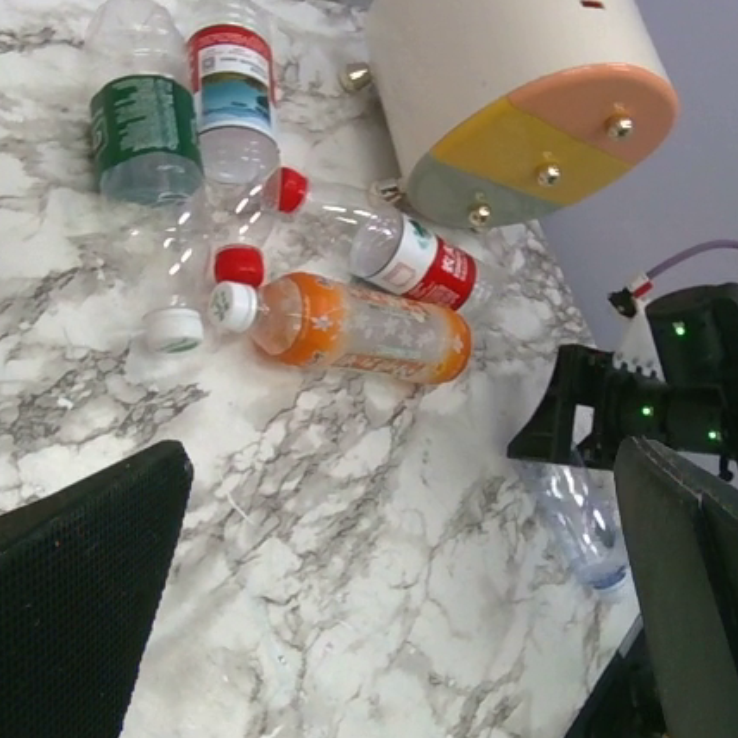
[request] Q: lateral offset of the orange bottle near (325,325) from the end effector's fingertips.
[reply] Left by 0.064 metres
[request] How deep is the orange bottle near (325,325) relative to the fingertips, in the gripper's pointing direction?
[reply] 0.255 metres
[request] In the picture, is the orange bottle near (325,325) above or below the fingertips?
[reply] Above
